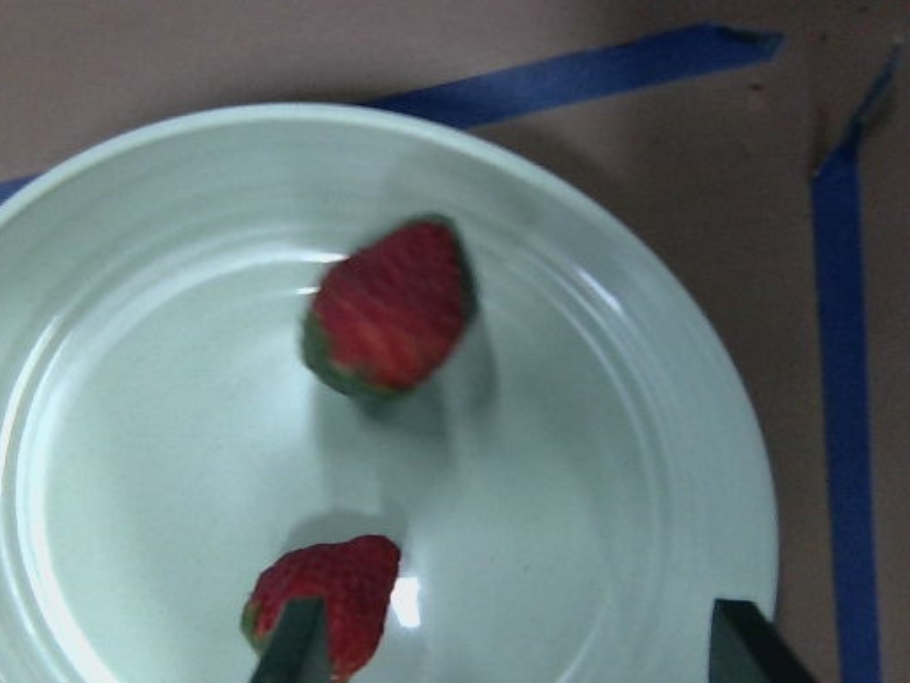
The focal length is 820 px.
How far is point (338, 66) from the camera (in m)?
0.172
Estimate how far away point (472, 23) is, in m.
0.168
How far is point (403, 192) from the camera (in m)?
0.166
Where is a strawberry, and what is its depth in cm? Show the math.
Location: (351, 572)
Opposite edges: (267, 567), (382, 625)
Apparent size = √((382 - 267)² + (625 - 567)²) = 129 px
Physical size ≈ 2.9 cm
Depth = focal length · physical size / apparent size = 820 · 2.9 / 129 = 18.4 cm
